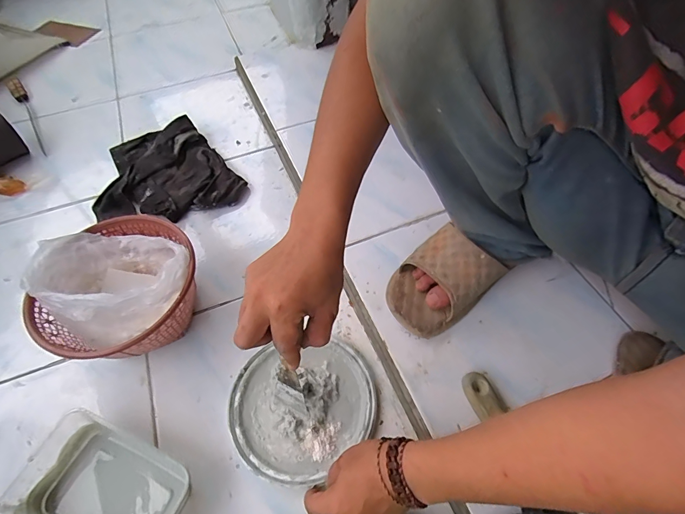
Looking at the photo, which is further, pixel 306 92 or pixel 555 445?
pixel 306 92

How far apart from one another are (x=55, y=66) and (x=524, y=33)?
1.13 meters

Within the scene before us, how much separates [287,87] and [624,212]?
68.8 centimetres

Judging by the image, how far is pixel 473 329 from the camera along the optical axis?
47.6cm

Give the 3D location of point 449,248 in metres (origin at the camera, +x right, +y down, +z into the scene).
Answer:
(0.139, -0.011, 0.475)

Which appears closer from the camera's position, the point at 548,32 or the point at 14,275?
the point at 548,32

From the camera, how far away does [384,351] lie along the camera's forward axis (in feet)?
1.52

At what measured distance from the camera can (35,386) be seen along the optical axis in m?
0.48

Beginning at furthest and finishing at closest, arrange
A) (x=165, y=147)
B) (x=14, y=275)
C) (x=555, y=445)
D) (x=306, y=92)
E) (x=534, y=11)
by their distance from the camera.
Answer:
(x=306, y=92), (x=165, y=147), (x=14, y=275), (x=555, y=445), (x=534, y=11)

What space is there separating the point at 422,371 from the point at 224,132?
605 mm

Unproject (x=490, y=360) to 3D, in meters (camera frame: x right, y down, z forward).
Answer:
(0.181, 0.127, 0.450)

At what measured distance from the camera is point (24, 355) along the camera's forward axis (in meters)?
0.50

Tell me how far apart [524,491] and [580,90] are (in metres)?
0.26

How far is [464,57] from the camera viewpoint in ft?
0.67

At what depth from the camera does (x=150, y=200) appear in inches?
24.96

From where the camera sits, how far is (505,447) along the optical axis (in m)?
0.26

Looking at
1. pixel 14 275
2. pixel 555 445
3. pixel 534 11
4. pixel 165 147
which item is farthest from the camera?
pixel 165 147

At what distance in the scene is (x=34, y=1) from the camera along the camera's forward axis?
117.3cm

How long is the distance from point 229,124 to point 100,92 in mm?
360

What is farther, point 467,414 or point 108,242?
point 108,242

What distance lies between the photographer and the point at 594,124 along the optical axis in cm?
23.6

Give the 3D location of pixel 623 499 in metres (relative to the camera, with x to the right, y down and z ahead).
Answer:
(0.159, 0.137, 0.208)

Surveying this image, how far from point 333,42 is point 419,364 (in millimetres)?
795
